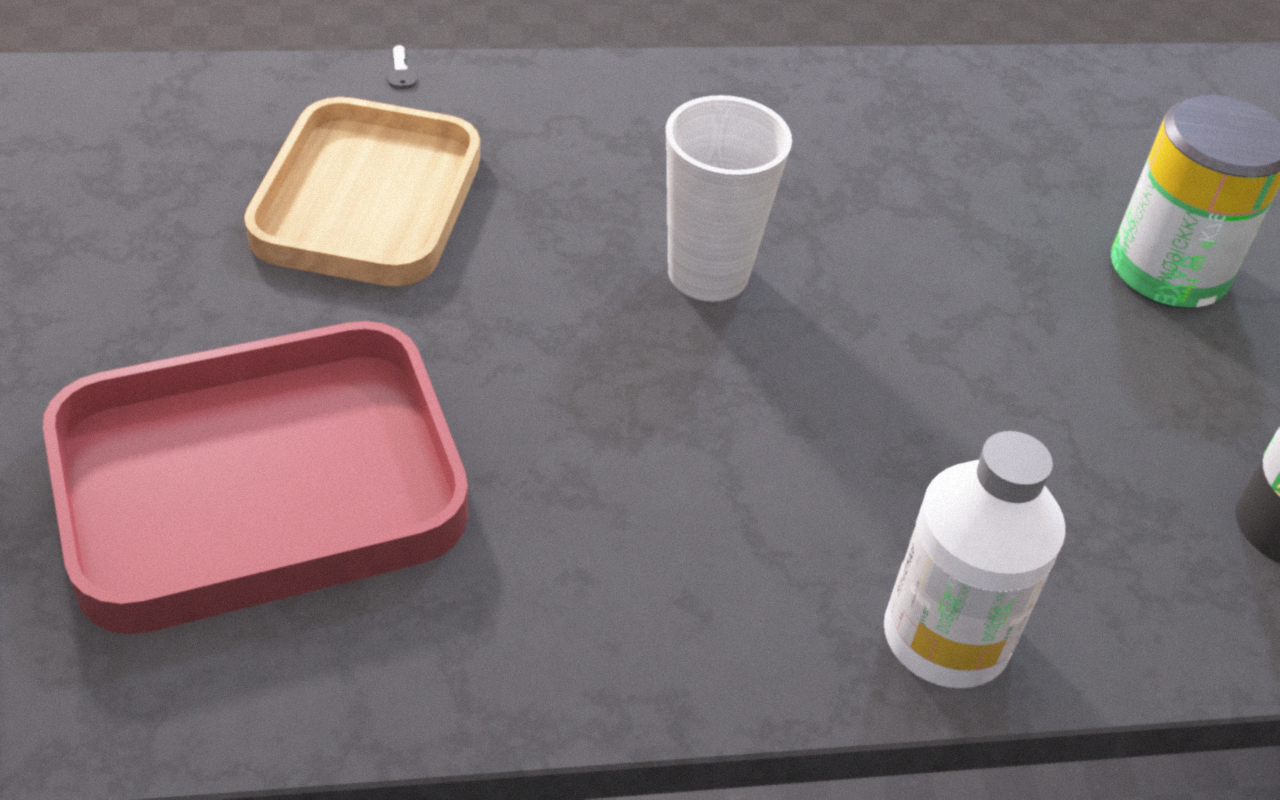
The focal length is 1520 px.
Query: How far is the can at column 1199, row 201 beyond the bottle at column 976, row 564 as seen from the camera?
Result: The difference in camera distance, the can at column 1199, row 201 minus the bottle at column 976, row 564, is 20.4 centimeters.
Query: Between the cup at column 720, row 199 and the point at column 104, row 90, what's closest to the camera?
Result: Of the cup at column 720, row 199 and the point at column 104, row 90, the shallower in depth is the cup at column 720, row 199.
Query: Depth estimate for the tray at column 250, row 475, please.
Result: Judging by eye, the tray at column 250, row 475 is 78.4 centimeters from the camera.
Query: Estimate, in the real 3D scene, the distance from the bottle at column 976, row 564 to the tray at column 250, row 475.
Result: As the crow flies, the bottle at column 976, row 564 to the tray at column 250, row 475 is 36.8 centimeters.
